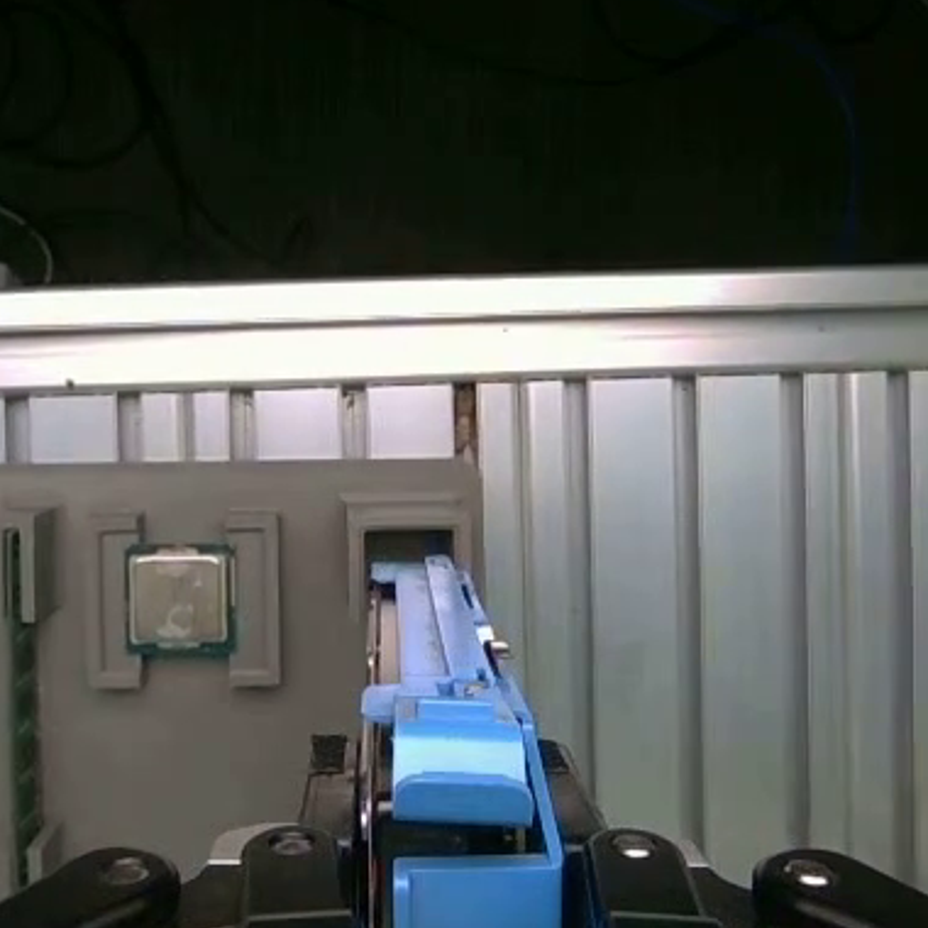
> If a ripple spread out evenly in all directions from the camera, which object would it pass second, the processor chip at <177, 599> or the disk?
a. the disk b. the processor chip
b
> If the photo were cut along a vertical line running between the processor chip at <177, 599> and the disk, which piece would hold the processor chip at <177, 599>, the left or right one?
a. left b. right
a
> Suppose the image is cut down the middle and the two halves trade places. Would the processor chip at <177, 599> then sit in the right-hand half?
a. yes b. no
a
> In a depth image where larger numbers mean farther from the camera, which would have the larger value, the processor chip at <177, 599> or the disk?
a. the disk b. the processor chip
b
